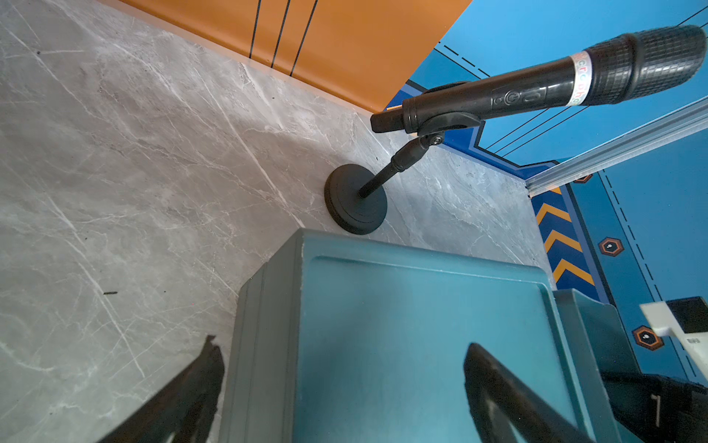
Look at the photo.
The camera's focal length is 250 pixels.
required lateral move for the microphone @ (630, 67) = Right.
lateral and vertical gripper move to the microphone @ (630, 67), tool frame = Right 19.9 centimetres, up 9.8 centimetres.
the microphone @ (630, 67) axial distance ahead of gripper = 13.7 centimetres.
